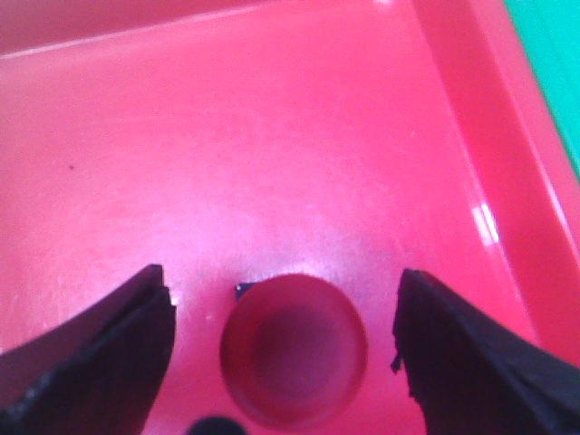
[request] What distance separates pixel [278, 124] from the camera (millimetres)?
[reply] The z-distance from the camera to pixel [278, 124] is 208 mm.
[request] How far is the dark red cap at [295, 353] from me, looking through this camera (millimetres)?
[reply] Along the camera's viewing axis, the dark red cap at [295, 353] is 113 mm out.
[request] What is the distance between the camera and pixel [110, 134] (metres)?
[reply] Pixel [110, 134] has a depth from the camera of 0.200 m.
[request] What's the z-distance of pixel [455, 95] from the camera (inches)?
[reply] Measured from the camera, pixel [455, 95] is 8.5 in away.
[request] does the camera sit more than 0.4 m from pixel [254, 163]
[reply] nope
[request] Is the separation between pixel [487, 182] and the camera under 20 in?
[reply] yep
